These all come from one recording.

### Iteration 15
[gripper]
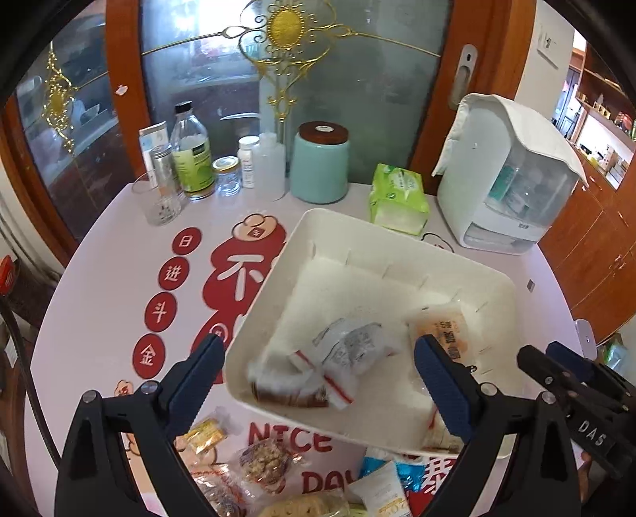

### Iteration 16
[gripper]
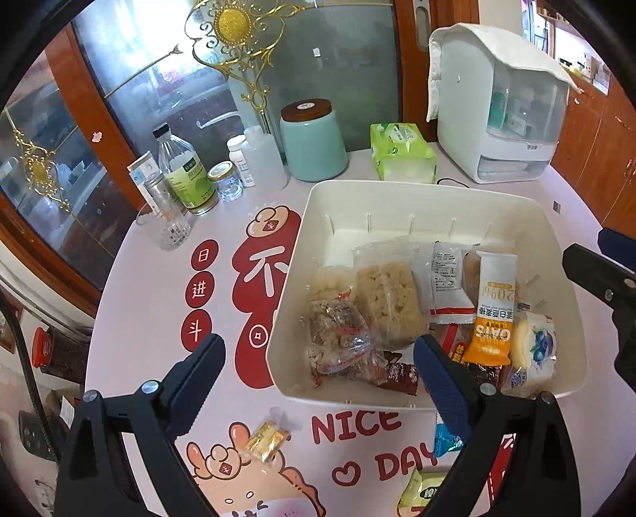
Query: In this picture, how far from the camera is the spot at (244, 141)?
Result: 14.4 inches
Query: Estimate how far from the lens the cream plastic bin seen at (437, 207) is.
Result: 11.0 inches
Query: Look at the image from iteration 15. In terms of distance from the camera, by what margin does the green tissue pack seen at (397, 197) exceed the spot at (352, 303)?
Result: 2.2 inches
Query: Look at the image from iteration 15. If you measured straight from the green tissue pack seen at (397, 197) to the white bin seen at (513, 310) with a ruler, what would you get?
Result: 10.2 inches
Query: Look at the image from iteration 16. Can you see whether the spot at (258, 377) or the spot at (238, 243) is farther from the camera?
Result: the spot at (238, 243)
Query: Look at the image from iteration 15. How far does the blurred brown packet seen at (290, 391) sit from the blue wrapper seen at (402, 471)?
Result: 6.1 inches
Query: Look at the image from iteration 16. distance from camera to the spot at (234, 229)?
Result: 15.9 inches
